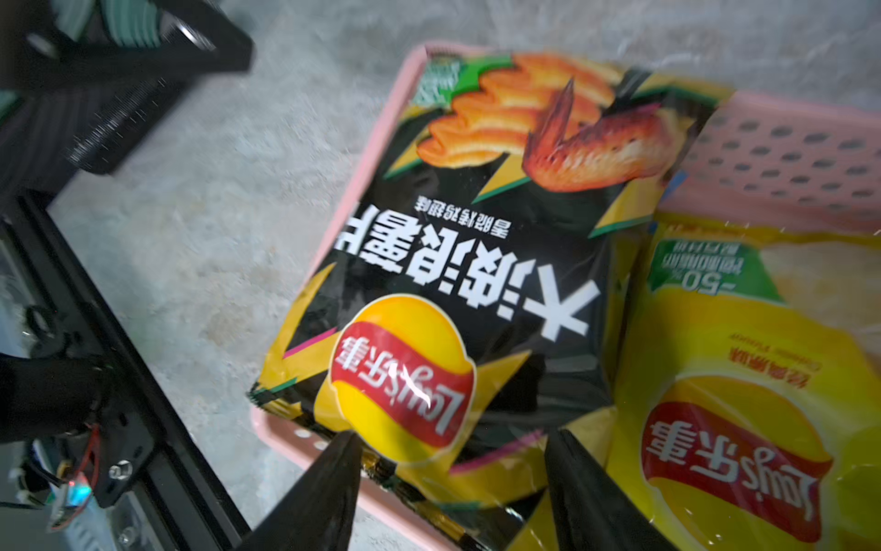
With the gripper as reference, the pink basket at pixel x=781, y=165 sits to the right.
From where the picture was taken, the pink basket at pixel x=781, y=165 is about 17.7 cm away.
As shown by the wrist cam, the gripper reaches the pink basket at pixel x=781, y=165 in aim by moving up.
